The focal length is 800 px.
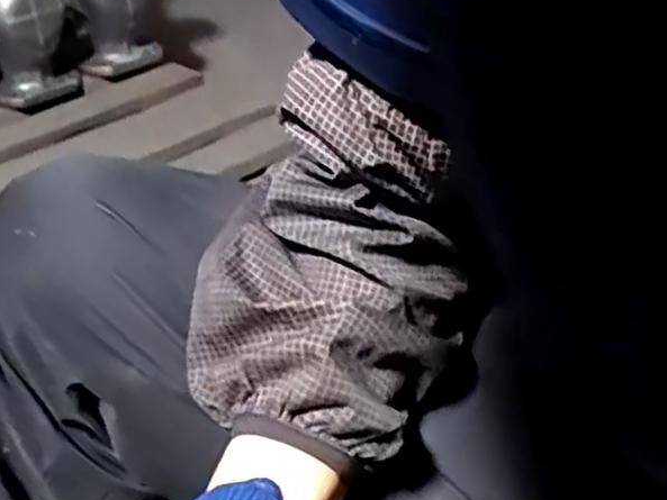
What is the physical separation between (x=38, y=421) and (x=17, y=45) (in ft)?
3.116

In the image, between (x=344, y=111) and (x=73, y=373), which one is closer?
(x=344, y=111)

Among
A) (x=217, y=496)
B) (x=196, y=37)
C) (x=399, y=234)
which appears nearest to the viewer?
(x=217, y=496)

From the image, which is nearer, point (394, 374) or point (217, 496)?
point (217, 496)

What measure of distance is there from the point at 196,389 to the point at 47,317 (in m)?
0.079

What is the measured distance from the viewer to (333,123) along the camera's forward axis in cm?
32.5

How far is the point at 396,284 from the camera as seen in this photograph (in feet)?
1.101

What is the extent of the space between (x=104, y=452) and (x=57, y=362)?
7.8cm

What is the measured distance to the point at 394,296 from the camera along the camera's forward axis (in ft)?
1.102

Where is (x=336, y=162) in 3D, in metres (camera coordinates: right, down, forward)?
(0.001, -0.036, 0.334)

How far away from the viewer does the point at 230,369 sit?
1.074 ft

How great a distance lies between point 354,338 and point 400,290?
3.2 centimetres

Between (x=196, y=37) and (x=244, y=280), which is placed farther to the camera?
(x=196, y=37)

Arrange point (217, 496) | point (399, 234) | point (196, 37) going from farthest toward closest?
point (196, 37) → point (399, 234) → point (217, 496)

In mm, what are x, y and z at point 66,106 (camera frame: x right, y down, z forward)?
(-417, -225, 1238)

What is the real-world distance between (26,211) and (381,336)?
186 mm

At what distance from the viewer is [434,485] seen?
38.7 centimetres

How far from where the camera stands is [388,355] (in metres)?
0.333

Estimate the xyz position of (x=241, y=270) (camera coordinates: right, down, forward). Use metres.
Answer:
(-0.040, 0.009, 0.350)

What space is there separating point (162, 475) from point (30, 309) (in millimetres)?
106

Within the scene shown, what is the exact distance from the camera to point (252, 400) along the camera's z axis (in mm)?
328

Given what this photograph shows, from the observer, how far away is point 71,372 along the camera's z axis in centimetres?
36.1

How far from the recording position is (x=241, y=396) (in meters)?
0.330
